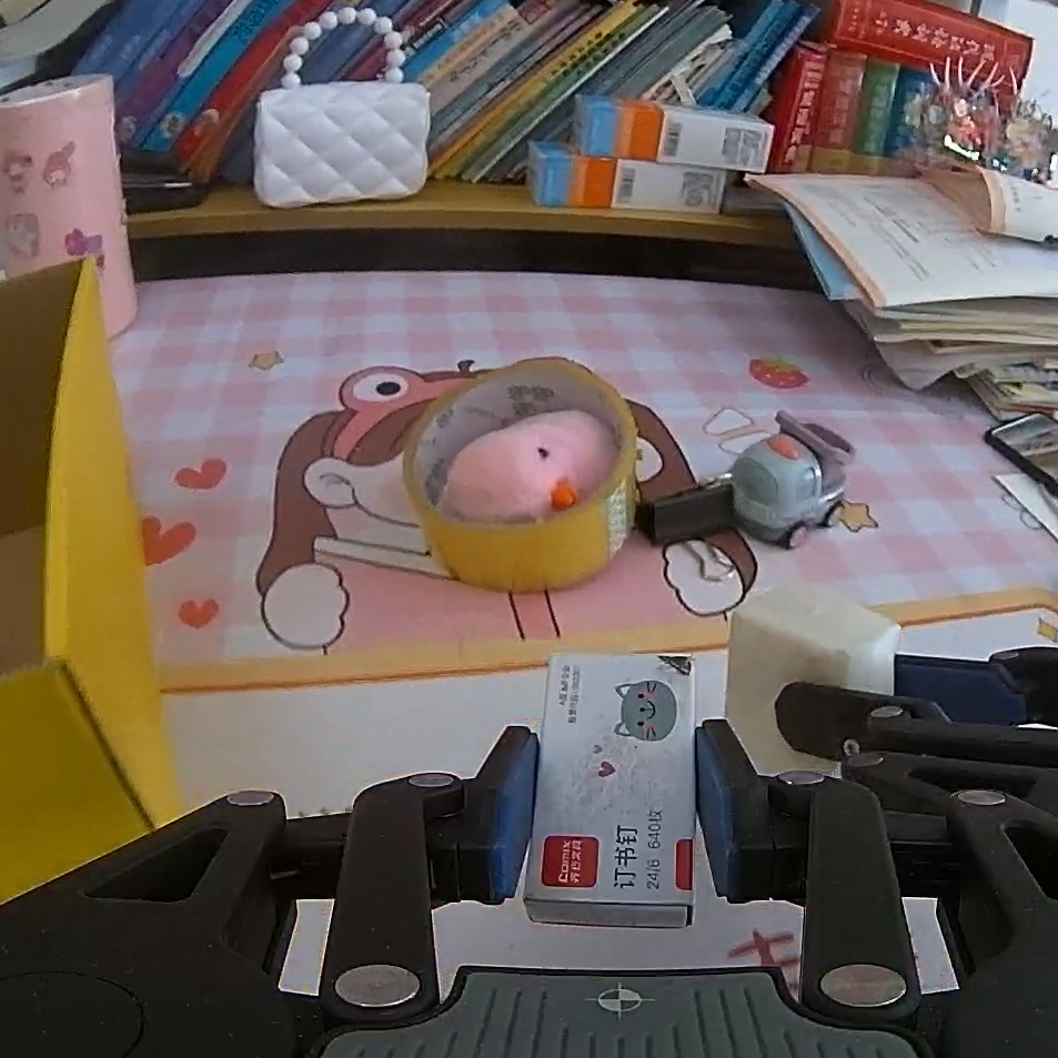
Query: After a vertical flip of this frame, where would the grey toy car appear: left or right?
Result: Right
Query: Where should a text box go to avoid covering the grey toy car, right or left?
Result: Left
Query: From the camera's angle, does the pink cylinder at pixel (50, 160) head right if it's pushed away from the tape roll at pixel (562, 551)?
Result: No
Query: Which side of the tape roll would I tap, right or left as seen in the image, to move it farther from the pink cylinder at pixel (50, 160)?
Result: Left
